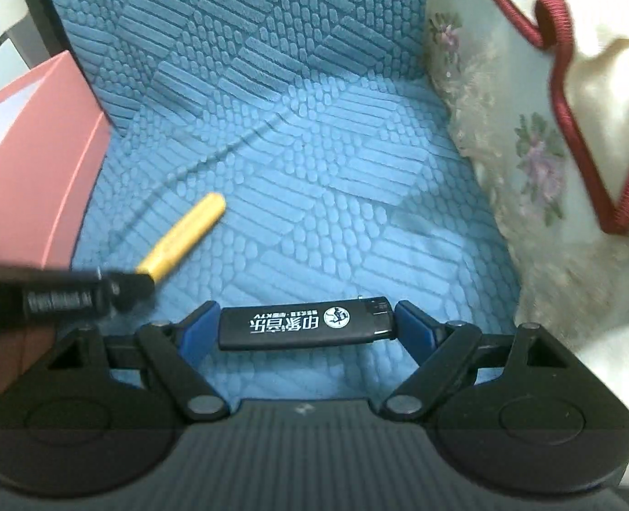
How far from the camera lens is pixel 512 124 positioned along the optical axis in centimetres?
19.4

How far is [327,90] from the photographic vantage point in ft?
1.02

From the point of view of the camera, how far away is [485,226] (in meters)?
0.23

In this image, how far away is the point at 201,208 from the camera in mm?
236

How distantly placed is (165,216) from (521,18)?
306mm

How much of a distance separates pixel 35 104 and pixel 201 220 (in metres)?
0.19

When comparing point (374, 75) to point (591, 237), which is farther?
point (374, 75)

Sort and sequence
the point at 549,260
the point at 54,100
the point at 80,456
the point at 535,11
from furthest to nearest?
the point at 54,100, the point at 549,260, the point at 535,11, the point at 80,456

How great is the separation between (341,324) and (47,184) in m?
0.27

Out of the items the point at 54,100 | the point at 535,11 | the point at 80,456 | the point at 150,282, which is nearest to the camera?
the point at 80,456

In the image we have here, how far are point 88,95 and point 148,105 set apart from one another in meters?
0.07

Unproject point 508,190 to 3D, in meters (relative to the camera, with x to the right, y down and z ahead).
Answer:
(0.140, -0.044, 0.212)

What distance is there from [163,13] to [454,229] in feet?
1.03

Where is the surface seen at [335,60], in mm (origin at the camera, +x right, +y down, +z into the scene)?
(22, -192, 295)

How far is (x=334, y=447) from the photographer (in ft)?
0.16

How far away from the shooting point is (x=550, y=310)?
0.541ft

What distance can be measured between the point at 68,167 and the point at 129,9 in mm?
160

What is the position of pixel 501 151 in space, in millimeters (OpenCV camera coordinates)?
(140, -74, 215)

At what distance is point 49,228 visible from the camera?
225 mm

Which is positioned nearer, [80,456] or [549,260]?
[80,456]

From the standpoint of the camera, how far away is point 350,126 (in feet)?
0.94

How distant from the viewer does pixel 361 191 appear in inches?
9.89

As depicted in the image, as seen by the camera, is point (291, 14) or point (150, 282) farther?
point (291, 14)
